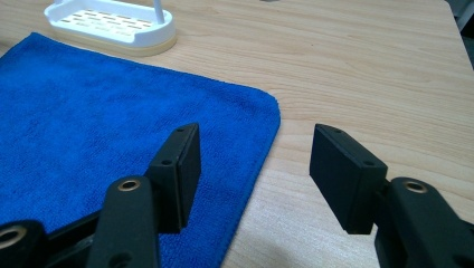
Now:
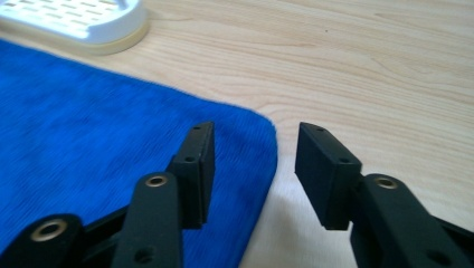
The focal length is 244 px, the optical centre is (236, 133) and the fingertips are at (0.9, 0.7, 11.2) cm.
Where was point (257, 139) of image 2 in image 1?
[265, 105]
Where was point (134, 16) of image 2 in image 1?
[168, 29]
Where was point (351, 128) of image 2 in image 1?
[331, 104]
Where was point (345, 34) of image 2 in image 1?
[326, 47]
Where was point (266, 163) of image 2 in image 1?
[272, 120]
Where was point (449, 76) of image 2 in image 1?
[401, 74]
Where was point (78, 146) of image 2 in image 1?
[130, 112]
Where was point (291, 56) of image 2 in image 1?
[286, 60]
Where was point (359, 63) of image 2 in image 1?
[336, 65]
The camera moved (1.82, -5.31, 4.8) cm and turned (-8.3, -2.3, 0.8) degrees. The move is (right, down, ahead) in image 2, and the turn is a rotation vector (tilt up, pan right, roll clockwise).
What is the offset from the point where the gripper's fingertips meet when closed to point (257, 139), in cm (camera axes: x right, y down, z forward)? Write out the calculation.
Same point in image 1: (265, 105)
Lens distortion: small
Corrected for the turn = (265, 105) rotated by (8.3, 2.3, -0.8) degrees = (275, 68)
Shift in y = 68 - 139 = -71 px
Pixels from centre = 68 - 133 = -65 px
Depth = (focal length × move down - pixels from centre × move ahead) / shift = (244 × (-5.31) - (-65) × 4.8) / (-71) = (-1295.64 - (-312)) / (-71) = -983.64 / (-71) = 13.9 cm
Right of the camera = (x - centre x) × depth / focal length = (257 - 236) × 13.9 / 244 = 1.2 cm
Down from the camera = (y - centre y) × depth / focal length = (139 - 133) × 13.9 / 244 = 0.3 cm
Offset = (right, down, depth) - fingertips = (1.2, 0.3, 13.9) - (0.9, 0.7, 11.2) = (0.3, -0.4, 2.7) cm
Is that point where the fingertips would close? no
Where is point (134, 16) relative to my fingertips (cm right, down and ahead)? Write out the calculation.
Same point in image 1: (168, 29)
Lens distortion: small
Corrected for the turn = (168, 29) rotated by (8.3, 2.3, -0.8) degrees = (172, -13)
Shift in x = 172 - 134 = 38 px
Pixels from centre = 172 - 236 = -64 px
Depth = (focal length × move right - pixels from centre × move ahead) / shift = (244 × 1.82 - (-64) × 4.8) / 38 = (444.08 - (-307.2)) / 38 = 751.28 / 38 = 19.8 cm
Right of the camera ≈ -8.4 cm
Down from the camera ≈ -9.7 cm
Offset = (right, down, depth) - fingertips = (-8.4, -9.7, 19.8) - (0.9, 0.7, 11.2) = (-9.3, -10.4, 8.6) cm
Is that point where the fingertips would close? no
